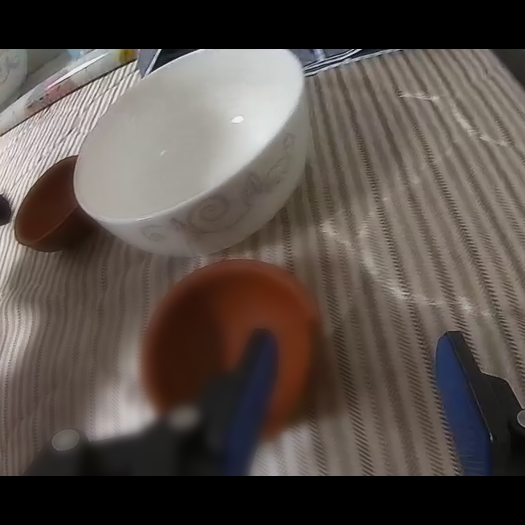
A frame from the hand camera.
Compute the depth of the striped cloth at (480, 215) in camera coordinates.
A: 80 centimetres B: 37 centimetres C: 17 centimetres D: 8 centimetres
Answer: C
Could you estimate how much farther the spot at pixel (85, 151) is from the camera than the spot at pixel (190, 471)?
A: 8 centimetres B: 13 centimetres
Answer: B
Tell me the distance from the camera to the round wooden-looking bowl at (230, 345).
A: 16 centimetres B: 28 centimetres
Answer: A
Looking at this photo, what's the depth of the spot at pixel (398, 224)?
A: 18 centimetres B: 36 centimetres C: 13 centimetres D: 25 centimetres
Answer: A
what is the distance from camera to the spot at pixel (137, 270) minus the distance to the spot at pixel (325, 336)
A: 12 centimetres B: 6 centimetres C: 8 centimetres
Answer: B
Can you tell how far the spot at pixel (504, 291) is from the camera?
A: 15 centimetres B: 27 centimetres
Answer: A
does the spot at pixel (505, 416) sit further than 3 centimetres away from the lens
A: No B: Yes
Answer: B
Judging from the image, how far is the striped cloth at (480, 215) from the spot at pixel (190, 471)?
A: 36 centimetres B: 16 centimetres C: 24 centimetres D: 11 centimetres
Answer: B
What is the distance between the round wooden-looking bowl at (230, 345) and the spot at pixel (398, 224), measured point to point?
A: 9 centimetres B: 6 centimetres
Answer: A
